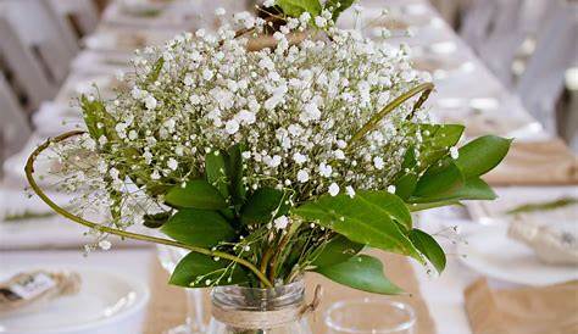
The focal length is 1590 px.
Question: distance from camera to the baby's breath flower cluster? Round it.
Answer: 1.3 metres.

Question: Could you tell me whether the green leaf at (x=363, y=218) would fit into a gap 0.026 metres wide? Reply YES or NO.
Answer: NO.

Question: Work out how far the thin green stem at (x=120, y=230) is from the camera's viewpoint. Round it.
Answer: 1.3 metres.

